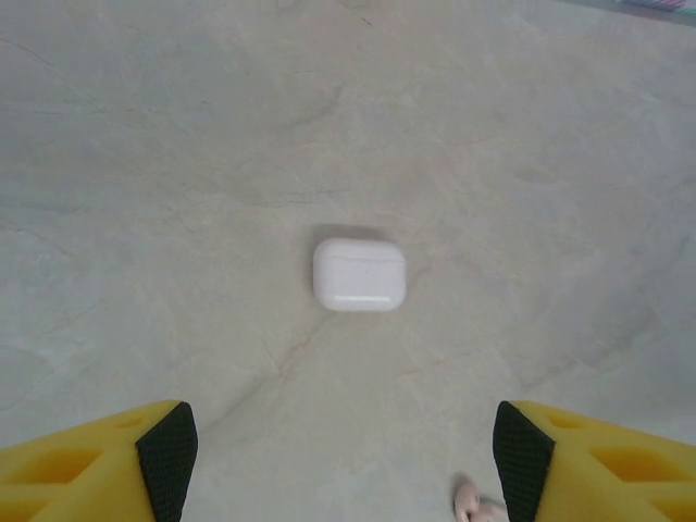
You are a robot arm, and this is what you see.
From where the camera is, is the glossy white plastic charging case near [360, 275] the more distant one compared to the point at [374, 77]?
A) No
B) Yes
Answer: A)
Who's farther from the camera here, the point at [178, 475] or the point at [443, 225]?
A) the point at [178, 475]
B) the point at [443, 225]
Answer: B)
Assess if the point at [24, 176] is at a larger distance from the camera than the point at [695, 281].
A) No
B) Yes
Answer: A)
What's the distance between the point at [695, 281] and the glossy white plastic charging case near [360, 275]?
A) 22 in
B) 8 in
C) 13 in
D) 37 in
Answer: C)
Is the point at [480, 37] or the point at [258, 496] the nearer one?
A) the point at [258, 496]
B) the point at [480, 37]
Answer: A)
